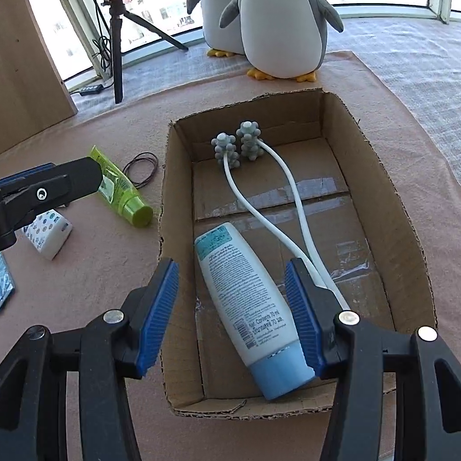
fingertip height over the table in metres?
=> 0.101
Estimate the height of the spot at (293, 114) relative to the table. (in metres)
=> 0.039
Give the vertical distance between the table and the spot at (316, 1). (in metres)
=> 0.122
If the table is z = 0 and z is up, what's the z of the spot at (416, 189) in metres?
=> 0.000
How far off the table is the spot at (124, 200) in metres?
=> 0.026
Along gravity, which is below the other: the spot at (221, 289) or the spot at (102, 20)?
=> spot at (221, 289)
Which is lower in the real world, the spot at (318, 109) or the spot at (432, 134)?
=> spot at (432, 134)
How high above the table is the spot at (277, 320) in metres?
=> 0.037
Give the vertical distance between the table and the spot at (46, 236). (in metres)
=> 0.027
